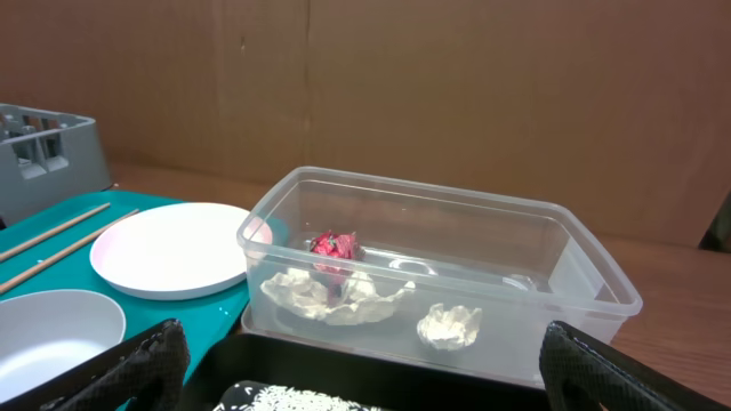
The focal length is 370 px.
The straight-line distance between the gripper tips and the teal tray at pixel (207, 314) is 304 mm.
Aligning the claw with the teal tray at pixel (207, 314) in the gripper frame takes 149 mm left and 171 mm down.
